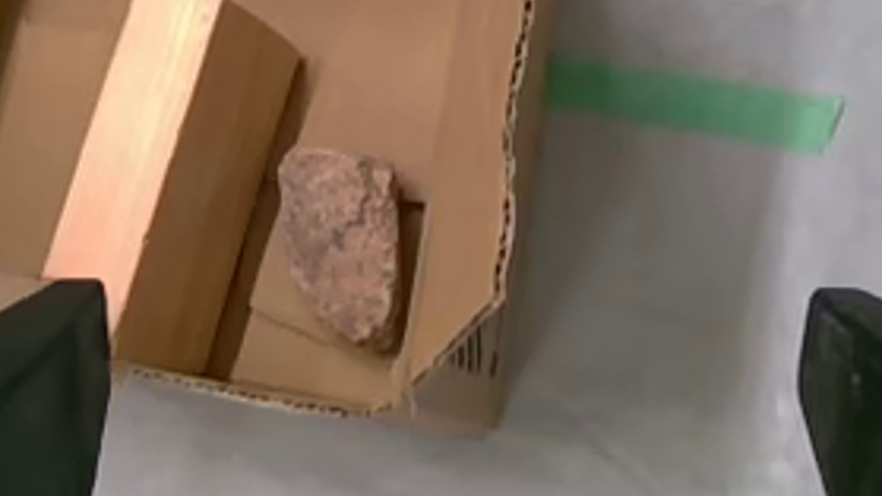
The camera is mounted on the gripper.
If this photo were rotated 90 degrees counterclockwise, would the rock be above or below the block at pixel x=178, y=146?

Above

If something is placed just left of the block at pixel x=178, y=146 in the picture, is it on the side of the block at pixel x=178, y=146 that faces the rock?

No

